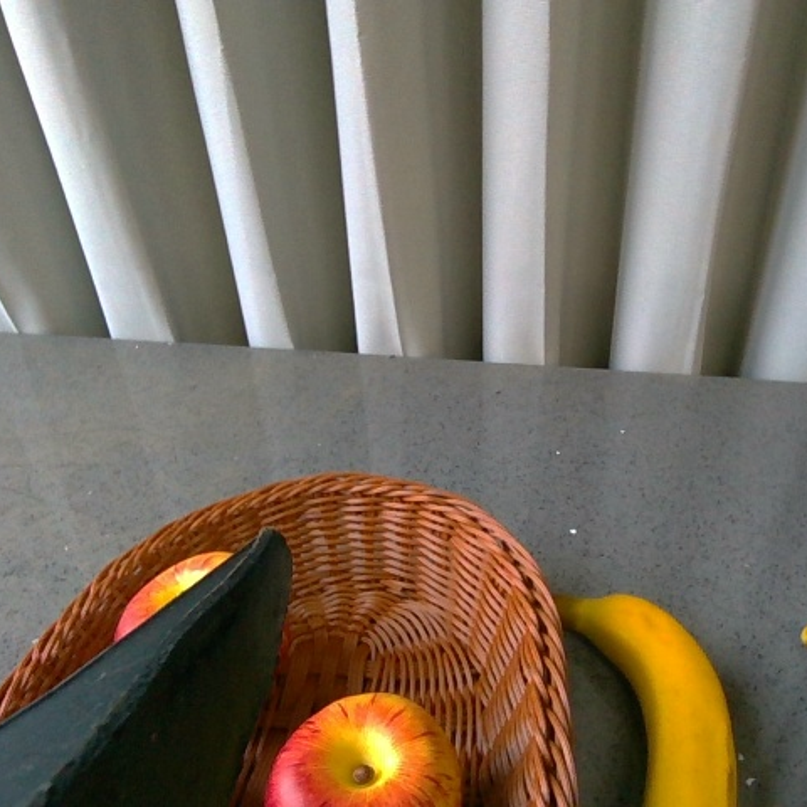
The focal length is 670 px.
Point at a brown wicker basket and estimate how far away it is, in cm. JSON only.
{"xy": [419, 601], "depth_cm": 39.2}
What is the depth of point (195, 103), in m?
0.608
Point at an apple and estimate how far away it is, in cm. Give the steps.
Pixel: (370, 748)
Endpoints: (281, 749), (454, 749)
Size in the image = 454 − 281 = 173 px
Physical size ≈ 6.4 cm
Distance = focal length × physical size ÷ size in the image = 670 × 6.4 ÷ 173 = 24.8 cm
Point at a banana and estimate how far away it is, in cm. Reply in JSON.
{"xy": [666, 664], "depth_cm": 33.3}
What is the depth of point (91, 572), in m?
0.429
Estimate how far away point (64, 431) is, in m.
0.567
